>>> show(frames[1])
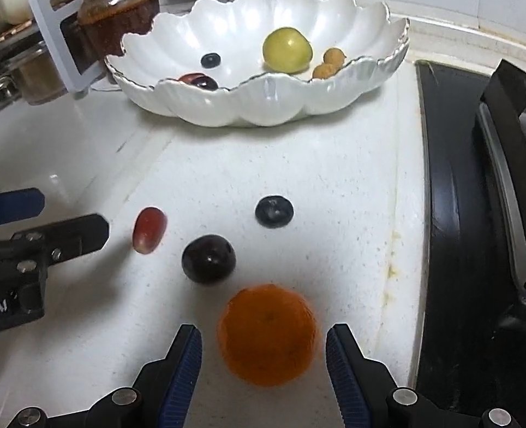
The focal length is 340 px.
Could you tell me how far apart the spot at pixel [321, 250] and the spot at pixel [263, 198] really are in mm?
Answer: about 56 millimetres
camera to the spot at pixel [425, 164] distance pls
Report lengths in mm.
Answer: about 226 millimetres
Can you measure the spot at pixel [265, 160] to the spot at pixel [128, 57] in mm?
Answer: about 186 millimetres
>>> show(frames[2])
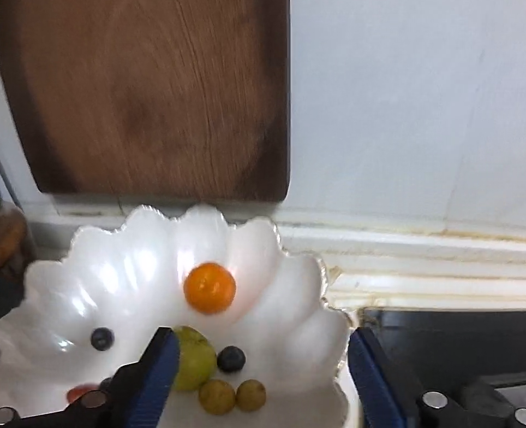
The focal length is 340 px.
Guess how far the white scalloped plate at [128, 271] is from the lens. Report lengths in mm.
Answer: about 303 millimetres
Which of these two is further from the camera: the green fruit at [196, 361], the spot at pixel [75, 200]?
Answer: the spot at pixel [75, 200]
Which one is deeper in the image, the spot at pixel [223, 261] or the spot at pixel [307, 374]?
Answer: the spot at pixel [223, 261]
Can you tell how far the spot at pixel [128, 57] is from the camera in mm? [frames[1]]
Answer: about 293 millimetres
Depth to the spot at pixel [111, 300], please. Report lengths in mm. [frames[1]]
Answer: about 183 millimetres
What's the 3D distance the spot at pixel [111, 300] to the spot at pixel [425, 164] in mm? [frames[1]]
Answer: about 232 millimetres
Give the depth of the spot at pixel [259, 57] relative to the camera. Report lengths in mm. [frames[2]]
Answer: about 202 millimetres
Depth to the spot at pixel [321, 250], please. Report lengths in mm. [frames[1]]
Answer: about 189 millimetres
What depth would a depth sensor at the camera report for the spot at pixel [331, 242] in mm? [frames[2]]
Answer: about 315 millimetres
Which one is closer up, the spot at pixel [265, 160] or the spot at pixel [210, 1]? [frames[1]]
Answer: the spot at pixel [265, 160]
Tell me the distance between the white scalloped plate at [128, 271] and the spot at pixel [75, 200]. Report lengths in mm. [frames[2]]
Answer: about 126 millimetres
